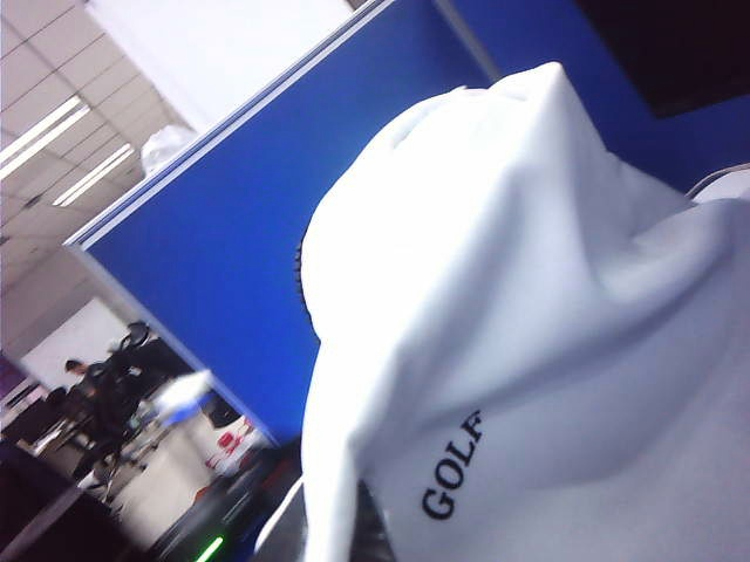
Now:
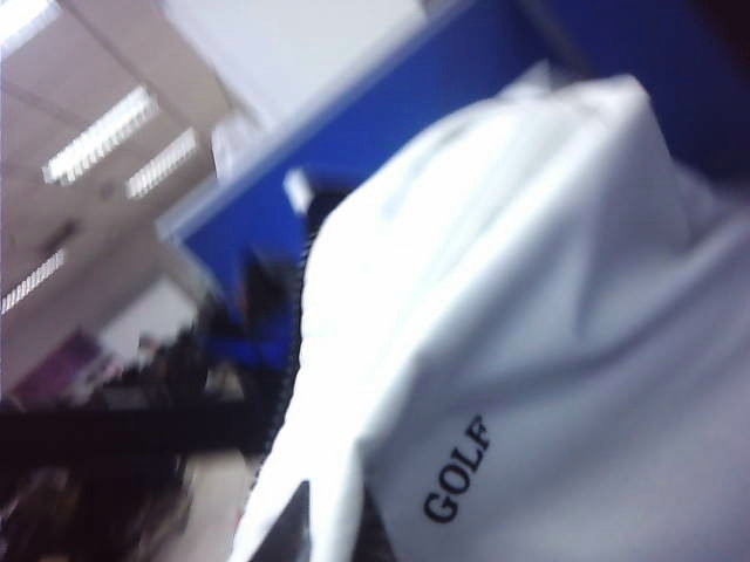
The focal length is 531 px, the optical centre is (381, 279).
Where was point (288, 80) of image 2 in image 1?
[222, 90]
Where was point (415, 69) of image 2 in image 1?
[339, 76]
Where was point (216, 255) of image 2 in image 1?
[126, 263]
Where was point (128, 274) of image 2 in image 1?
[55, 293]
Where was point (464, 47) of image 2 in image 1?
[388, 55]
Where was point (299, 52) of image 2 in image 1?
[233, 62]
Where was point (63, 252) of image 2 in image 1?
out of view
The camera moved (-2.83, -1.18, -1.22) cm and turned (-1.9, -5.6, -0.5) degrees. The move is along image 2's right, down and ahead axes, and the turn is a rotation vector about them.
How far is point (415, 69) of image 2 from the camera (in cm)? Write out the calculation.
Match in image 1: (339, 76)
Lens distortion: small
With the camera's turn undone = (339, 76) rotated by (1.9, 5.6, 0.5) degrees = (393, 56)
Parallax in x = 393 - 415 = -22 px
Pixels from centre = 393 - 381 = 12 px
Depth = (focal length × move right - pixels from centre × move ahead) / parallax = (531 × (-2.83) - 12 × (-1.22)) / (-22) = (-1502.73 - (-14.64)) / (-22) = -1488.09 / (-22) = 67.6 cm
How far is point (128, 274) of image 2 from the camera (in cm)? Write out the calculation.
Match in image 1: (55, 293)
Lens distortion: small
With the camera's turn undone = (55, 293) rotated by (1.9, 5.6, 0.5) degrees = (123, 273)
Parallax in x = 123 - 128 = -5 px, too small to triangulate
Estimated depth ≈ 401.8 cm
